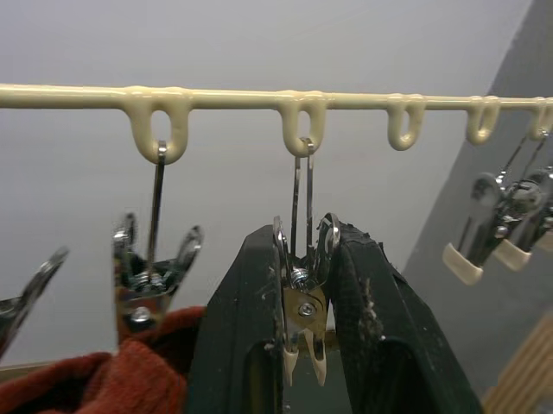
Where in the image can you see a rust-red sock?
(78, 384)

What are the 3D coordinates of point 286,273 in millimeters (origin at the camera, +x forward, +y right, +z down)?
(92, 3, 19)

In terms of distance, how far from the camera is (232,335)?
62mm

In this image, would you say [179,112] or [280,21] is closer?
[179,112]

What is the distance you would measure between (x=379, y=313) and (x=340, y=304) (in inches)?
0.71

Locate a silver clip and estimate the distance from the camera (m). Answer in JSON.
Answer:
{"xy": [298, 320], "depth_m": 0.100}

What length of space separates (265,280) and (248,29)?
61.2cm

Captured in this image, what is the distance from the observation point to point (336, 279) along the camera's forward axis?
0.085 m

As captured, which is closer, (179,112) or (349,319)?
(349,319)

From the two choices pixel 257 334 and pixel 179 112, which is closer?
pixel 257 334

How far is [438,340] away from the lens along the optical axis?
0.062 m

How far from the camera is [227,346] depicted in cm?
6.0

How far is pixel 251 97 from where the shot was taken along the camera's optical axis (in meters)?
0.105

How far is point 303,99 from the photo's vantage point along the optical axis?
107mm

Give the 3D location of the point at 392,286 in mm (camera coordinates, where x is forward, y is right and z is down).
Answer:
(70, 24, 17)

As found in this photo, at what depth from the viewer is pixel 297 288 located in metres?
0.094

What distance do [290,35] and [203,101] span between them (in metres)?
0.580

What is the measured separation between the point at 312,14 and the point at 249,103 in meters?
0.591

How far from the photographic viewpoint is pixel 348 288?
74 mm
